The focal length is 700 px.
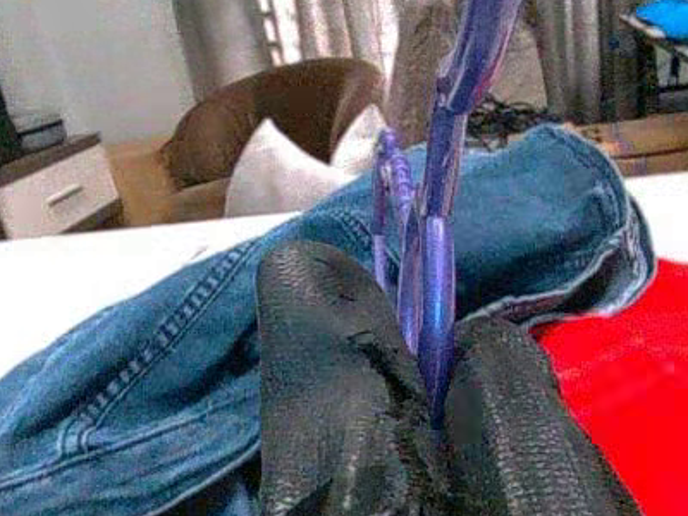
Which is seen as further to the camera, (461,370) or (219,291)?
(219,291)

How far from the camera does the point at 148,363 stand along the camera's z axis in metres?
0.316

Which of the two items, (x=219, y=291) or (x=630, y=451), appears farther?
(x=219, y=291)

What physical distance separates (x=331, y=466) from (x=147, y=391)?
27.1cm

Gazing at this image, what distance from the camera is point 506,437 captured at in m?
0.064

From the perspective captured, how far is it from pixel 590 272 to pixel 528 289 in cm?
2.9

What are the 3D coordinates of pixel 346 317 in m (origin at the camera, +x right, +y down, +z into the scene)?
(0.000, 0.007, 0.076)

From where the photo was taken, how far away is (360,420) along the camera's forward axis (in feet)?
0.202

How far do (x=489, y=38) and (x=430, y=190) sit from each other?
0.026 meters

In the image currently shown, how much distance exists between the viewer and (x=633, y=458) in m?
0.212

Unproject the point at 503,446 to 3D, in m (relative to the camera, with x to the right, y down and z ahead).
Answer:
(0.014, 0.017, 0.063)

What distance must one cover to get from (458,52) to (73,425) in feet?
0.905

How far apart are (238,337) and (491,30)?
0.281 m

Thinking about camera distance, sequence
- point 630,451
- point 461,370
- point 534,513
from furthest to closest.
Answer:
point 630,451
point 461,370
point 534,513

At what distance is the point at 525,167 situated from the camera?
36.1cm

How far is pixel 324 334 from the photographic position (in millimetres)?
74

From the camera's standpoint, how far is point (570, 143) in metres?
0.356

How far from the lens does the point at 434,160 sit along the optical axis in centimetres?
8.3

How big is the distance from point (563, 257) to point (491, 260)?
0.033m

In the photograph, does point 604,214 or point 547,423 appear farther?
point 604,214

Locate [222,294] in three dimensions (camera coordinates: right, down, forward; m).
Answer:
(-0.057, 0.018, 0.334)

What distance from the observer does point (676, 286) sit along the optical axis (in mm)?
296

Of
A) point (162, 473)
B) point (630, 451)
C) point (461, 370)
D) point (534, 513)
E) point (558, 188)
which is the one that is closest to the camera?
point (534, 513)
